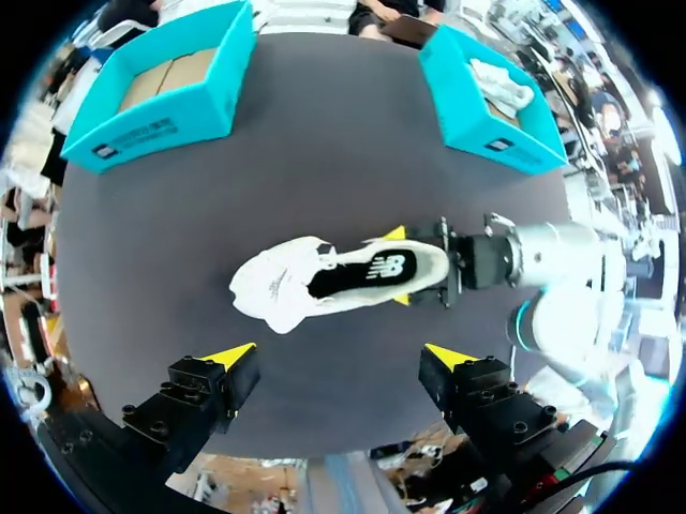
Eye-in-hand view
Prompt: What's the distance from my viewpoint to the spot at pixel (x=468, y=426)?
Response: 49 millimeters

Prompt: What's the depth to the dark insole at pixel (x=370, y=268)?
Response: 325 millimeters

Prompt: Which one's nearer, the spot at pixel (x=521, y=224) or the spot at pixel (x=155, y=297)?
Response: the spot at pixel (x=155, y=297)

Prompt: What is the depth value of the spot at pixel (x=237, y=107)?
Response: 311 millimeters

